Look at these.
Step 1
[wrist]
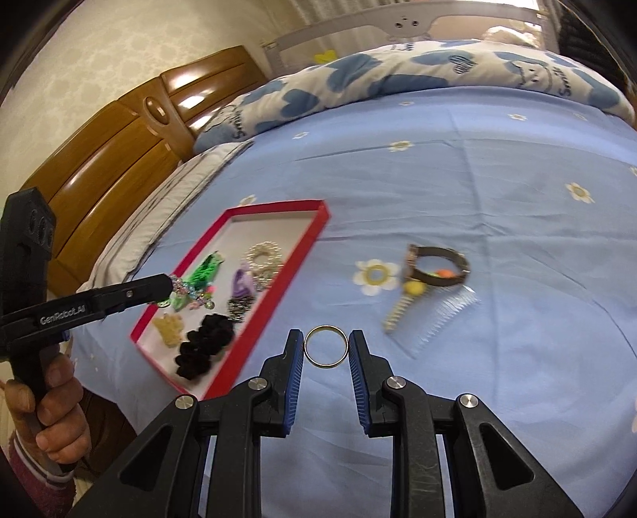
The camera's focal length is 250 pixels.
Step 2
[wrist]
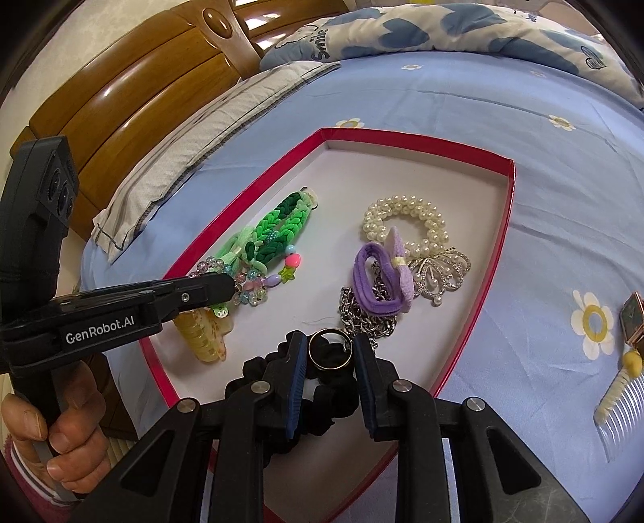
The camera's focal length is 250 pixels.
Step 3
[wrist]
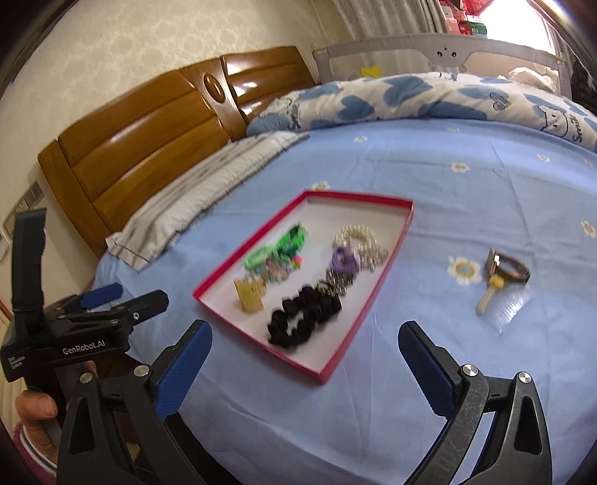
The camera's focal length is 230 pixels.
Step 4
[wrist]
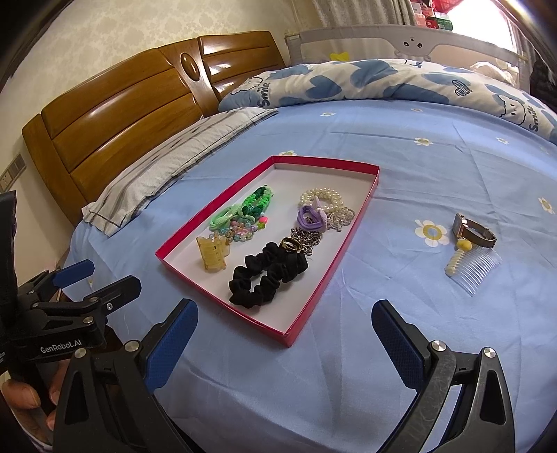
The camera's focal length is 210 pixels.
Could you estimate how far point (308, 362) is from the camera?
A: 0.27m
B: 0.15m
B

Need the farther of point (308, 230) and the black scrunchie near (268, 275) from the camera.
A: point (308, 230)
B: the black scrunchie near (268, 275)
A

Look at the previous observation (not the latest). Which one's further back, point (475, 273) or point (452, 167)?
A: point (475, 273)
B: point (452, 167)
B

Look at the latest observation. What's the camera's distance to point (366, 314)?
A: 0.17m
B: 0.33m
A

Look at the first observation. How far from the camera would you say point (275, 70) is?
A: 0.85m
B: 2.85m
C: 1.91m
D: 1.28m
D

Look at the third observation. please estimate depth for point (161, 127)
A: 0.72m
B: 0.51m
A

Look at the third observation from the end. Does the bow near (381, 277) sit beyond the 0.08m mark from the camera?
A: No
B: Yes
B

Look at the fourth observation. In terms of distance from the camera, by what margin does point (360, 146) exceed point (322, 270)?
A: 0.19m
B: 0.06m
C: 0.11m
A

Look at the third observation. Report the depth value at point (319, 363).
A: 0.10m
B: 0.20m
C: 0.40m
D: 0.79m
B

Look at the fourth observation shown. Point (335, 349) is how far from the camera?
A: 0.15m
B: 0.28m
A

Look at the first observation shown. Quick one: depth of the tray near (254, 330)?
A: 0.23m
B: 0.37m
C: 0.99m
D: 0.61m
A

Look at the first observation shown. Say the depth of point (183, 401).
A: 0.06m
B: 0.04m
A

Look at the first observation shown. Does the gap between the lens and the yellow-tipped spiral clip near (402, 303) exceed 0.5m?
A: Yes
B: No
B

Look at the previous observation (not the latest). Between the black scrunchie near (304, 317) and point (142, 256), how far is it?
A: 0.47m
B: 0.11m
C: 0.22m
A

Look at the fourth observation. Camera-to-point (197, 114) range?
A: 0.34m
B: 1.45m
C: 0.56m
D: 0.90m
D

